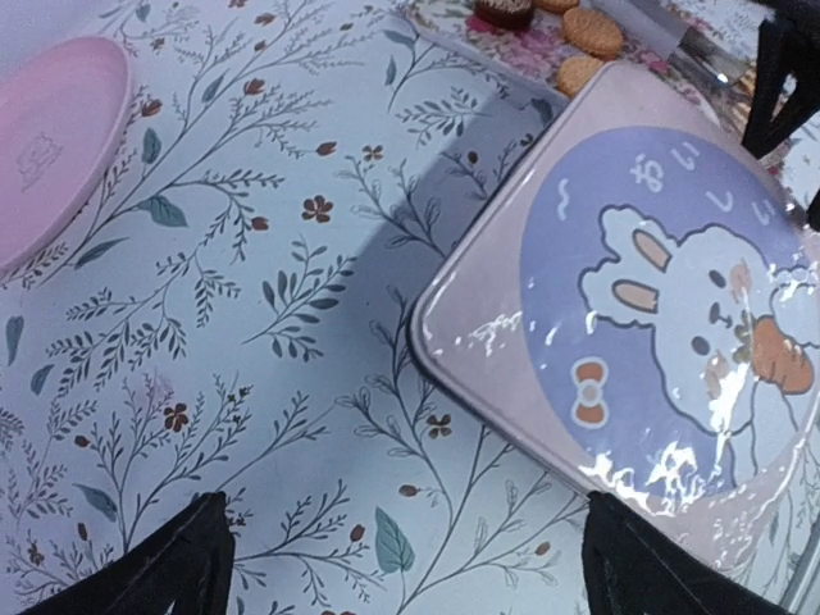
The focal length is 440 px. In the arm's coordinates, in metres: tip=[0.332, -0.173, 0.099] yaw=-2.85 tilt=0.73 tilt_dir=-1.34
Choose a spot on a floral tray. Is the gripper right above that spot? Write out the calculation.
Floral tray: pixel (528, 57)
Spot straight below the gripper: (397, 477)
Gap right in the picture ~ 0.087 m
Gap up in the picture ~ 0.256 m
Picture right, in the arm's axes = (cos(yaw), sin(yaw)) = (cos(-2.85), sin(-2.85)) = (-0.958, -0.287)
Picture up, in the arm's axes = (-sin(yaw), cos(yaw)) = (0.287, -0.958)
Move = gap right * picture right + gap up * picture up = 0.087 * (-0.958, -0.287) + 0.256 * (0.287, -0.958) = (-0.010, -0.270) m
New position = tip + move = (0.332, -0.173) + (-0.010, -0.270) = (0.322, -0.443) m
Distance to move = sqrt((-0.010)**2 + (-0.270)**2) = 0.270 m
Lined up (within 0.02 m)? 0.270 >= 0.02, so no
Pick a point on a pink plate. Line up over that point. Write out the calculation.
Pink plate: pixel (64, 105)
Spot straight below the gripper: (397, 477)
Gap right in the picture ~ -0.250 m
Gap up in the picture ~ 0.231 m
Picture right, in the arm's axes = (cos(yaw), sin(yaw)) = (cos(-2.85), sin(-2.85)) = (-0.958, -0.287)
Picture up, in the arm's axes = (-sin(yaw), cos(yaw)) = (0.287, -0.958)
Move = gap right * picture right + gap up * picture up = -0.250 * (-0.958, -0.287) + 0.231 * (0.287, -0.958) = (0.306, -0.150) m
New position = tip + move = (0.332, -0.173) + (0.306, -0.150) = (0.638, -0.323) m
Distance to move = sqrt(0.306**2 + (-0.150)**2) = 0.341 m
Lined up before moving (within 0.02 m)? 0.341 >= 0.02, so no
